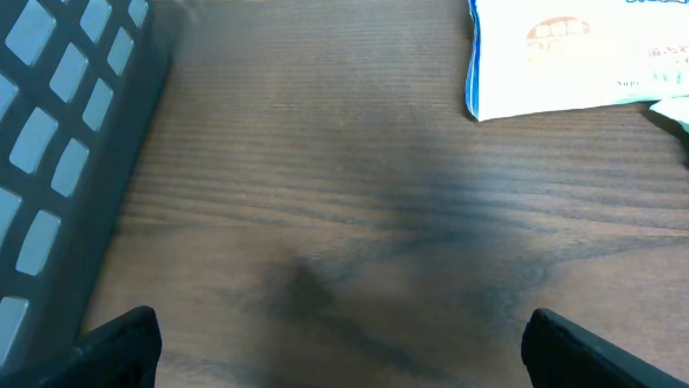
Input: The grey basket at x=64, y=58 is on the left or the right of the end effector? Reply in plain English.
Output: Left, judging by the image.
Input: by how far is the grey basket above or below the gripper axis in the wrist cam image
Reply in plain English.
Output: Nudge it 5.3 cm up.
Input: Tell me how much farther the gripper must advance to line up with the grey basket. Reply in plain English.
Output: Roughly 10.0 cm ahead of the tips.
